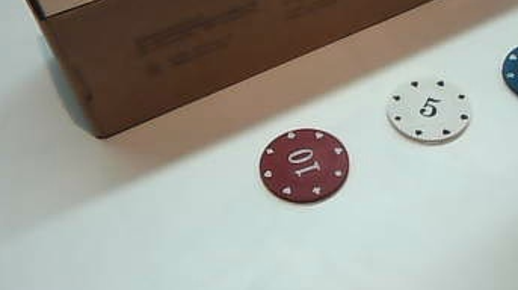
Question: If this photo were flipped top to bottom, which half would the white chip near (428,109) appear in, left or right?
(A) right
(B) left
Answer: (A)

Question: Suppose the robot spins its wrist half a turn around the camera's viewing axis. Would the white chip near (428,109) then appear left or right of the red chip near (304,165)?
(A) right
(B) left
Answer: (B)

